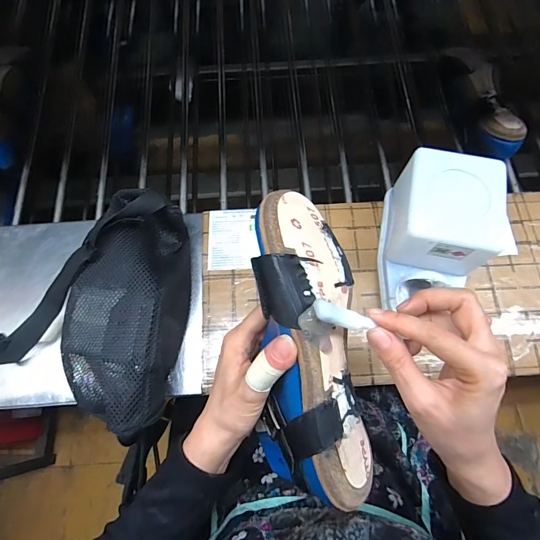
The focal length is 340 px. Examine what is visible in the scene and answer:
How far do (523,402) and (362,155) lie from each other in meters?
0.991

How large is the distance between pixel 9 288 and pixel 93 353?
7.75 inches

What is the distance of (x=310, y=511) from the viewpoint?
25.6cm

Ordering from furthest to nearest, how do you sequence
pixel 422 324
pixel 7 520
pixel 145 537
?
pixel 7 520, pixel 145 537, pixel 422 324

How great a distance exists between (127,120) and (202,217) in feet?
1.639

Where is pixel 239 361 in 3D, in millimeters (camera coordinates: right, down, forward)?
(-24, 72, 268)

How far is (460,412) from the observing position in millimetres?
214

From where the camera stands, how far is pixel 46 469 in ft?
3.513

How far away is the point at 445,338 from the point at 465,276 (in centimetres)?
21.7

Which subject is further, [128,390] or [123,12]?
[123,12]

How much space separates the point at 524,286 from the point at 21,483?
1.409 metres

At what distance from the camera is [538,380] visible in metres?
1.126

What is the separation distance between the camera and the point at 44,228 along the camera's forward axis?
0.474 meters

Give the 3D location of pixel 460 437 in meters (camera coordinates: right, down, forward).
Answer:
(0.121, 0.106, 0.217)

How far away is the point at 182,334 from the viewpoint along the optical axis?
0.414 metres

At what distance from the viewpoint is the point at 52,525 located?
1041mm

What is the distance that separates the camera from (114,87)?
758 millimetres

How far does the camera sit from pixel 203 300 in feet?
1.395

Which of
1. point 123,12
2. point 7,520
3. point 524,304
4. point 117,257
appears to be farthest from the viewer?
point 7,520

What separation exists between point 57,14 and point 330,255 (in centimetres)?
82.7

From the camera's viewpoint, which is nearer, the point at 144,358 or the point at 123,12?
the point at 144,358

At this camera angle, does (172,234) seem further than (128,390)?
Yes

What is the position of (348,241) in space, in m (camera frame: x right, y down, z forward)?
(0.102, -0.037, 0.445)
